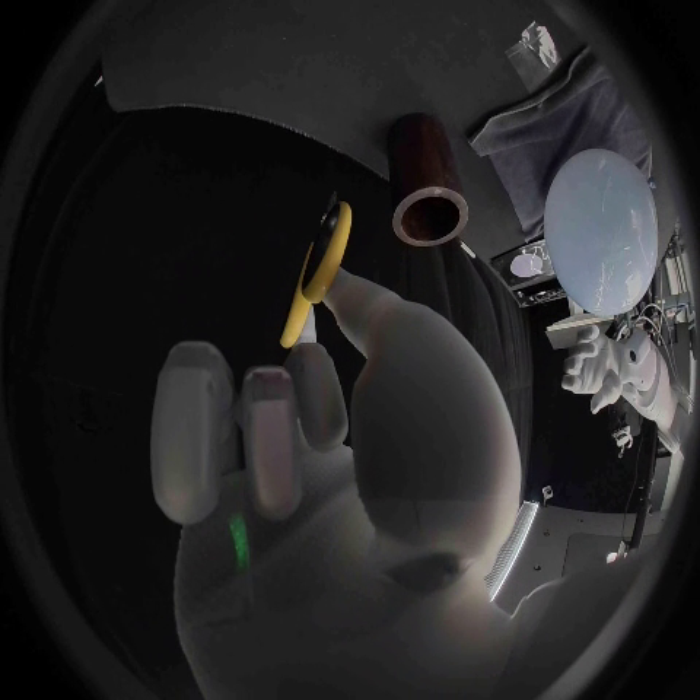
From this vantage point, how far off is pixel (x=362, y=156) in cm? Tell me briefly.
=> About 22.7 cm.
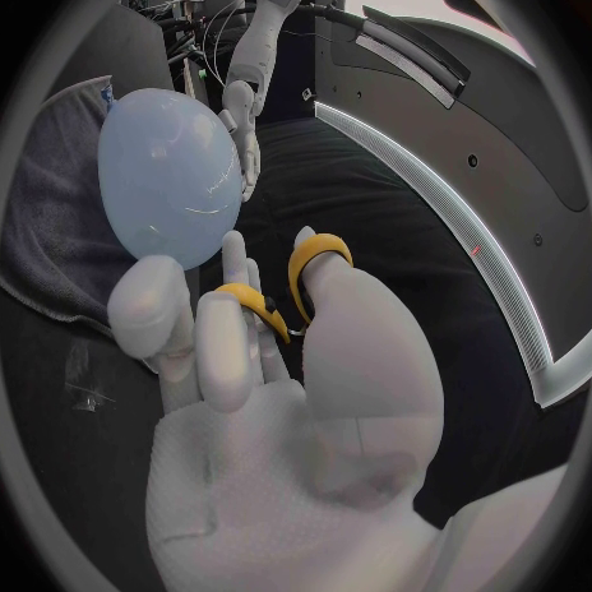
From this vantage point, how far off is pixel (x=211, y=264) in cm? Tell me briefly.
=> About 85.3 cm.
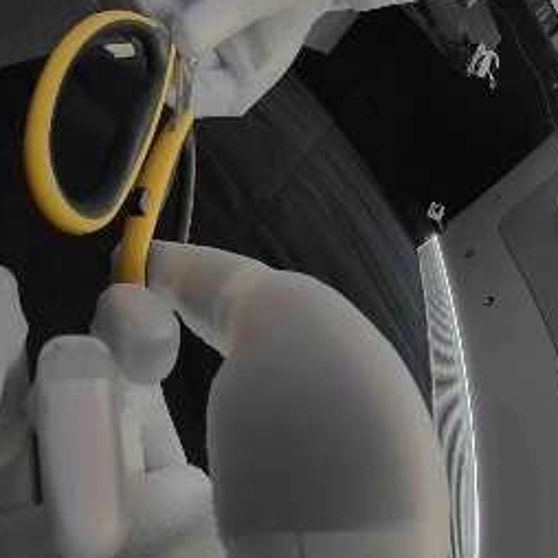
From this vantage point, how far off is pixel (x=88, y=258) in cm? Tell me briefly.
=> About 46.9 cm.
